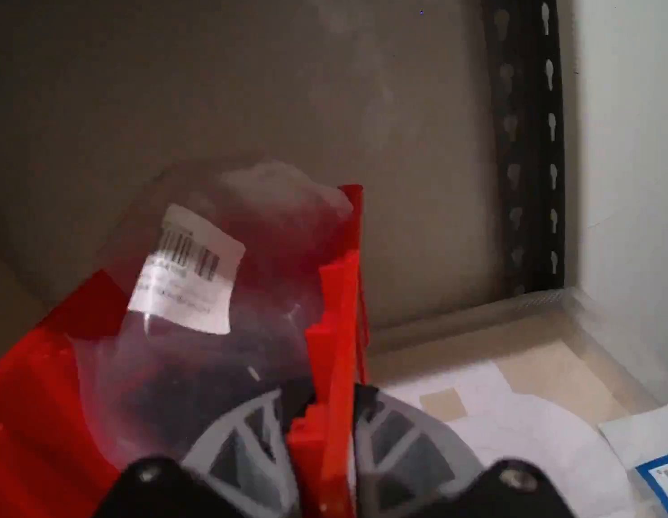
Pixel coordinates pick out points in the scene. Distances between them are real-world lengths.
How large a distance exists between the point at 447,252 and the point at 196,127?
0.758 feet

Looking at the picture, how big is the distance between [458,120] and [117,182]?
266 mm

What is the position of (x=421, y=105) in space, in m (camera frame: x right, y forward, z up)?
(0.067, 0.329, 0.117)

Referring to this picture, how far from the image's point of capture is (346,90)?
318 millimetres

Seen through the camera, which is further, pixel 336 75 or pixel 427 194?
pixel 427 194

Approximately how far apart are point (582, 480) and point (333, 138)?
26.8 cm

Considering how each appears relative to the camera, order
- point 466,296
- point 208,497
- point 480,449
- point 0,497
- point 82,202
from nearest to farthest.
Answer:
1. point 208,497
2. point 0,497
3. point 480,449
4. point 82,202
5. point 466,296

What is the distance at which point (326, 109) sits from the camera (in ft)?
1.06

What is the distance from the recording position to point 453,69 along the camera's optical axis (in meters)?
0.32

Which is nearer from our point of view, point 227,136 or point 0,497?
point 0,497

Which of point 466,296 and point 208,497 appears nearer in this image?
point 208,497

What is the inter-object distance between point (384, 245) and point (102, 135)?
0.774ft

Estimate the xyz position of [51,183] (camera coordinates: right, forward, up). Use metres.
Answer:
(-0.214, 0.313, 0.058)

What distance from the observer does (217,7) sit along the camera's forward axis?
282mm

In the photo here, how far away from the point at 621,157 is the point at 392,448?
39.0 centimetres

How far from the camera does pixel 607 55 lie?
12.98 inches

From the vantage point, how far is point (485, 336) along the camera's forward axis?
0.29 meters

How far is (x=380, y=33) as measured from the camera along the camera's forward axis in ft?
1.00

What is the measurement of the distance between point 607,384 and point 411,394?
109mm

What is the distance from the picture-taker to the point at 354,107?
32.4cm

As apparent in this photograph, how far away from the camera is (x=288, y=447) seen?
0.09 meters

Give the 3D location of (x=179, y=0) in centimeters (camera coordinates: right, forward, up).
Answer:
(-10.3, 27.6, 17.3)

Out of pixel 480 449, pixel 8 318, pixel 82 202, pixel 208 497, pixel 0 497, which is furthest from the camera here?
pixel 82 202
